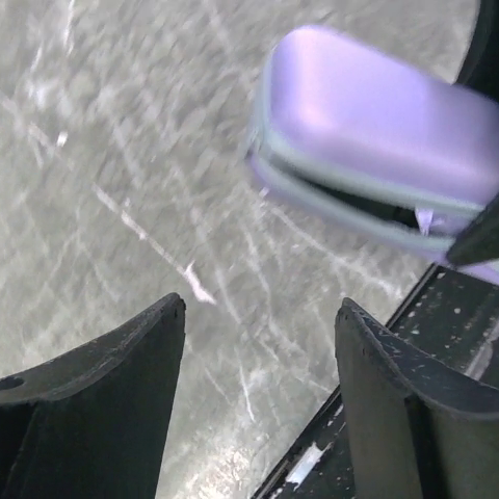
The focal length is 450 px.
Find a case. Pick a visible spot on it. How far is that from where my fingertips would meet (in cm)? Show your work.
Where the fingertips would meet: at (260, 305), depth ≈ 14.9 cm
Case: at (382, 148), depth ≈ 16.2 cm
Forward = object depth - fingertip depth = 16.2 - 14.9 = 1.3 cm
Right of the fingertips ≈ 4.3 cm
Down from the fingertips ≈ -5.5 cm
Straight-line distance = sqrt(forward^2 + right^2 + down^2) = sqrt(1.3^2 + 4.3^2 + (-5.5)^2) = 7.1 cm
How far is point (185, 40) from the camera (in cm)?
34.0
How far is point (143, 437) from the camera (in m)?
0.103
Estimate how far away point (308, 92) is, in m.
0.162
